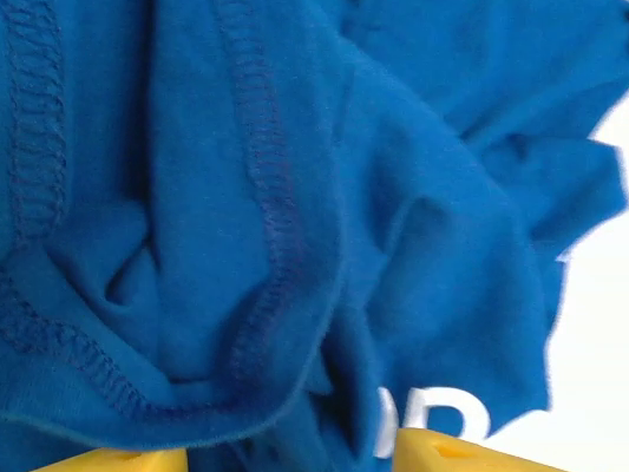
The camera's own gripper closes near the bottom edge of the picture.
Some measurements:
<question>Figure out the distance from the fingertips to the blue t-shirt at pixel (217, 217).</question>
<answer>4.9 cm</answer>
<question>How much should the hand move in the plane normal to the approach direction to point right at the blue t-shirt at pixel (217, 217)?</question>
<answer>left by 1.4 cm and up by 4.3 cm</answer>
